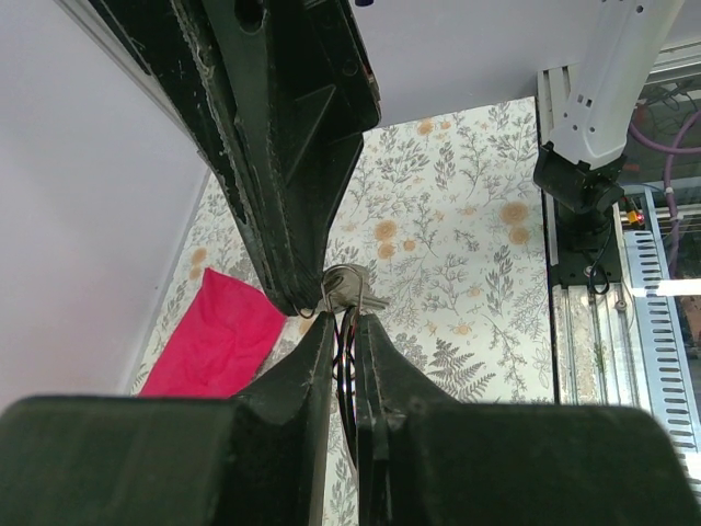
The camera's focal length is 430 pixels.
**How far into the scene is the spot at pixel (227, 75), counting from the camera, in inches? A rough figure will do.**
4

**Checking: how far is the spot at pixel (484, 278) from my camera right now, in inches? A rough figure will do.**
24

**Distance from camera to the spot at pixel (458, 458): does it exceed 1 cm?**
yes

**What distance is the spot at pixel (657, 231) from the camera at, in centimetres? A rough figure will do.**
54

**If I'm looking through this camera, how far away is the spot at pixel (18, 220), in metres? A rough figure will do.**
0.65

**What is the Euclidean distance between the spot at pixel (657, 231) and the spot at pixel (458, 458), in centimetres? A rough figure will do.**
63

